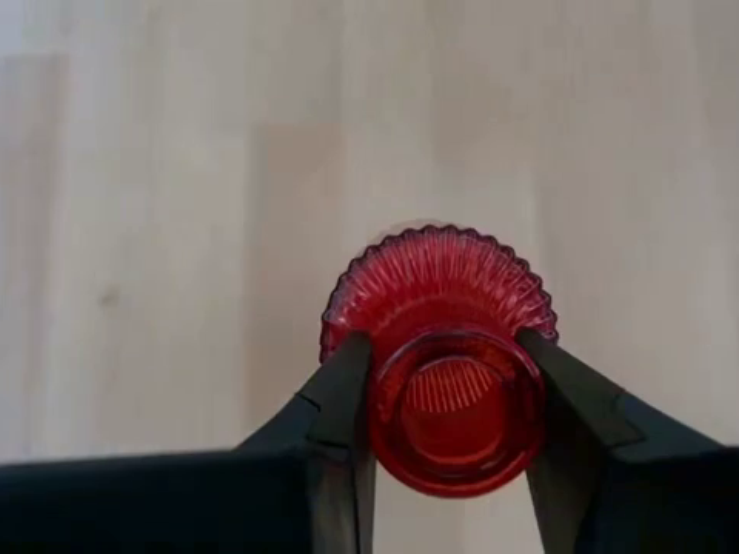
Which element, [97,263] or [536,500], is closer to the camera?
[536,500]

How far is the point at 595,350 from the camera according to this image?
0.745 feet

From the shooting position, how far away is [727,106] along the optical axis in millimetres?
247

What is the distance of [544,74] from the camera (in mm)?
253

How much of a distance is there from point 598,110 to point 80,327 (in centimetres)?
27.2

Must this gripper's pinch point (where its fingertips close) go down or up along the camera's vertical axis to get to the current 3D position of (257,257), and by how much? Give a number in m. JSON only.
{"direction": "up", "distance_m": 0.028}

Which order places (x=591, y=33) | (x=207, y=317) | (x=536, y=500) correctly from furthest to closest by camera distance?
1. (x=591, y=33)
2. (x=207, y=317)
3. (x=536, y=500)

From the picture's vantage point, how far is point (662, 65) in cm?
25.2

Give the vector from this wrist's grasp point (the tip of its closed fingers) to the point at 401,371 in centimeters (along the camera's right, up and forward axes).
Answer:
(-1.1, 0.3, -2.4)

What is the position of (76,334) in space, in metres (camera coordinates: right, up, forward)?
(-0.134, -0.027, 0.235)

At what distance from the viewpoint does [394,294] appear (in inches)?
4.14

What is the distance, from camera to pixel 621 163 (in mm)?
243

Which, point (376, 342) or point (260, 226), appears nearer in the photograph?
point (376, 342)

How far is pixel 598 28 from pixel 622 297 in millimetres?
143

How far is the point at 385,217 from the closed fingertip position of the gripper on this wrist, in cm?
14.1

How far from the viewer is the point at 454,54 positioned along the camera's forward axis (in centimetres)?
25.6

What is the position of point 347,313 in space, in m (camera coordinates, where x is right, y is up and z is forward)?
(-0.005, -0.008, 0.107)

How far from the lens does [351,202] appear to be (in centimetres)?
24.3

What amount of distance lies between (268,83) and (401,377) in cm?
21.3

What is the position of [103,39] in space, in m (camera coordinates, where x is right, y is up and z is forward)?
(-0.136, 0.122, 0.263)

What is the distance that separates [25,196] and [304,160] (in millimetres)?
135

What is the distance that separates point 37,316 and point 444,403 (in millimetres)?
225

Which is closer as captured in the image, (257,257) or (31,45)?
(257,257)

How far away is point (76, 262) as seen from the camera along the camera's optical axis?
0.791ft

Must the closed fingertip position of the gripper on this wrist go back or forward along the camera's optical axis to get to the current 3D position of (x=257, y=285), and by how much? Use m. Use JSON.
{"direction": "forward", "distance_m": 0.129}

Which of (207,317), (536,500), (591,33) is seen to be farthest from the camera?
(591,33)

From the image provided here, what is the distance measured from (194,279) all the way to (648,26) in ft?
0.874
